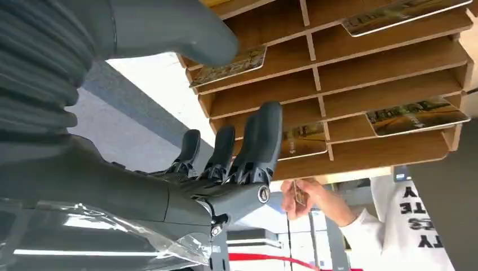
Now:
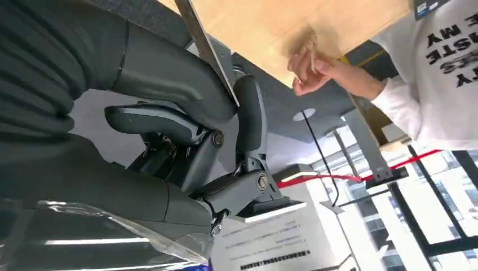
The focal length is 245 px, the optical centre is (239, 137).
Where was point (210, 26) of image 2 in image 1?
[209, 135]
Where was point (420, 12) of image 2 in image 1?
[398, 178]
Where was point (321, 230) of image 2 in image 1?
out of view
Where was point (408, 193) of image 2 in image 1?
out of view
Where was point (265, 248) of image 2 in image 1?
out of view
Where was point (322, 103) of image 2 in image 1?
hidden
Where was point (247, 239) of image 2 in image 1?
out of view
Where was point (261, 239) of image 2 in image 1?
out of view
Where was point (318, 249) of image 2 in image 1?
out of view
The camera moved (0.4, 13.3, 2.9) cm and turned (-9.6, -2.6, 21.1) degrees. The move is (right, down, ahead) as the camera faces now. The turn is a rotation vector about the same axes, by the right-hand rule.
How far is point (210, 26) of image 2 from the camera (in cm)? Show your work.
Match in image 1: (209, 135)
Lens distortion: small
Without the rotation = (209, 135) rotated by (9.6, 2.6, -21.1) degrees = (213, 104)
Parallax in y = 104 - 26 = 78 px
Pixels from centre = 104 - 137 = -33 px
Depth = (focal length * move down - pixels from centre * move ahead) / parallax = (245 * 13.3 - (-33) * 2.9) / 78 = (3258.5 - (-95.7)) / 78 = 3354.2 / 78 = 43.0 cm
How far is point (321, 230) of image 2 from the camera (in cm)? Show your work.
Match in image 1: out of view, so can't triangulate
Estimated depth: about 462.2 cm
